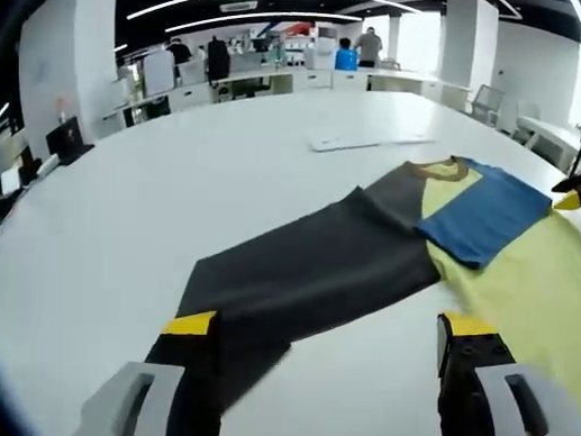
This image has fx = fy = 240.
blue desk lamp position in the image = not in frame
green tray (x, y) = not in this picture
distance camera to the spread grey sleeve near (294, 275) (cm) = 20
